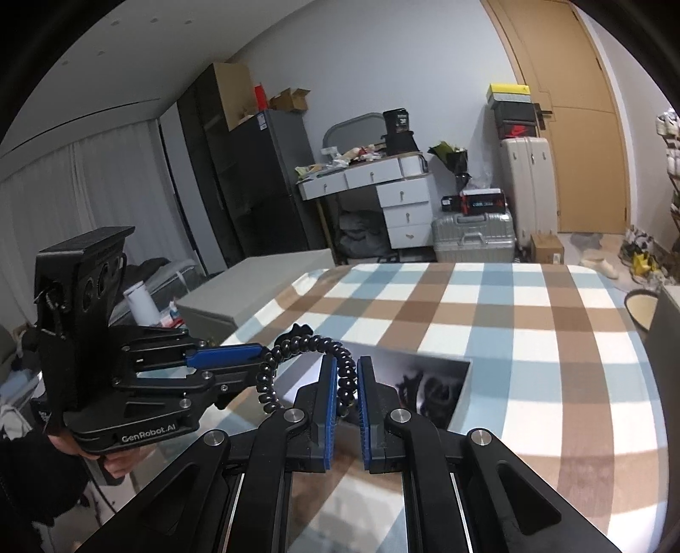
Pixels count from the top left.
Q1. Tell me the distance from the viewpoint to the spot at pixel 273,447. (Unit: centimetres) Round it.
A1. 6 cm

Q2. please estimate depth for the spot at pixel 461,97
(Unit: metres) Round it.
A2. 1.39 m

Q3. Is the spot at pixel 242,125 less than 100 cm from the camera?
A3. no

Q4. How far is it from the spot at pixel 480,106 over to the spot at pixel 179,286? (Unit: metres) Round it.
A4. 2.50 m

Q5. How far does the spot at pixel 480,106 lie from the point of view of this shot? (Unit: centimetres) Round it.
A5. 137 cm

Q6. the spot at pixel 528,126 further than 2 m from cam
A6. no

